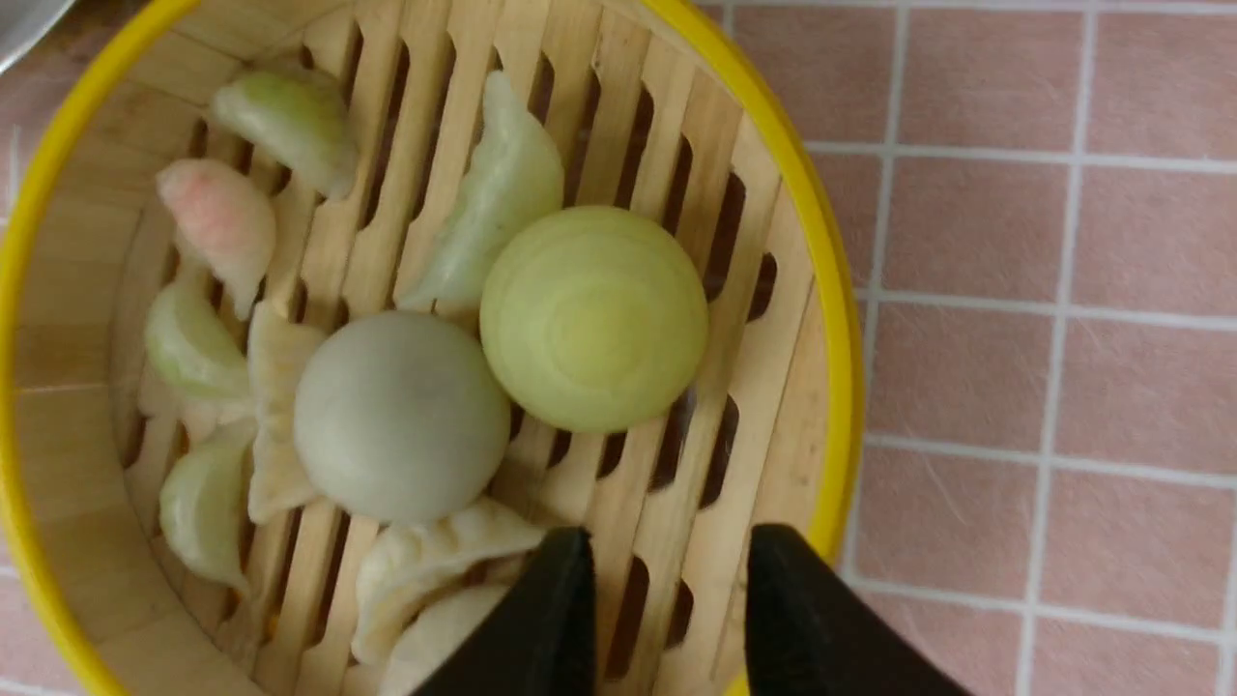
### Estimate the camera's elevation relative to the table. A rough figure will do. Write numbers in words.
Two hundred fifty-six millimetres

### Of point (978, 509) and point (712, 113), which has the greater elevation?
Point (712, 113)

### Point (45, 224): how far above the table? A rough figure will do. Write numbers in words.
Sixty millimetres

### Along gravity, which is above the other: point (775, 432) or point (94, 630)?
Point (94, 630)

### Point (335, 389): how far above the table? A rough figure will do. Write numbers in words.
Sixty-seven millimetres

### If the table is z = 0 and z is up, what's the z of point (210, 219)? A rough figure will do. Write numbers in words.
Forty-two millimetres

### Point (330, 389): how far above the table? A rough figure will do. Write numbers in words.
Sixty-seven millimetres

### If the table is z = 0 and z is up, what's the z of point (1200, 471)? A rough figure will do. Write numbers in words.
Zero millimetres

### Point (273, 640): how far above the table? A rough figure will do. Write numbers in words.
Thirty-four millimetres

